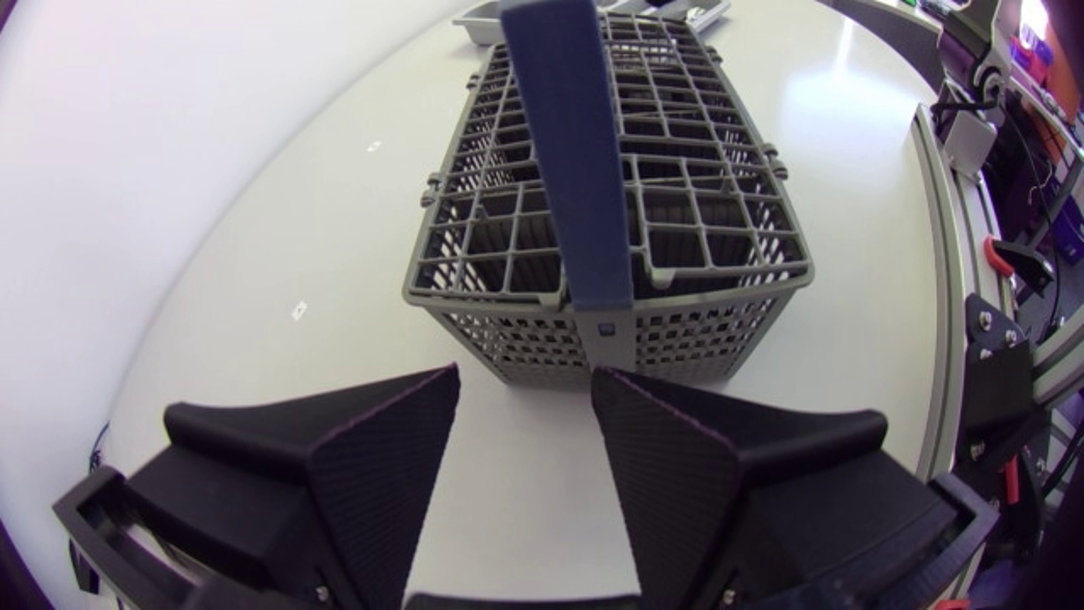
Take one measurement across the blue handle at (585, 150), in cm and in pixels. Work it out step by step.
Physical size ~ 1.7 cm
Edge pixels: (538, 159), (617, 144)
Size in pixels = sqrt((617 - 538)**2 + (159 - 144)**2) = 80 px
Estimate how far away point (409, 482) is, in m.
0.072
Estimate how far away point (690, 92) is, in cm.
16.3
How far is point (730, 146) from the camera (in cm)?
14.1
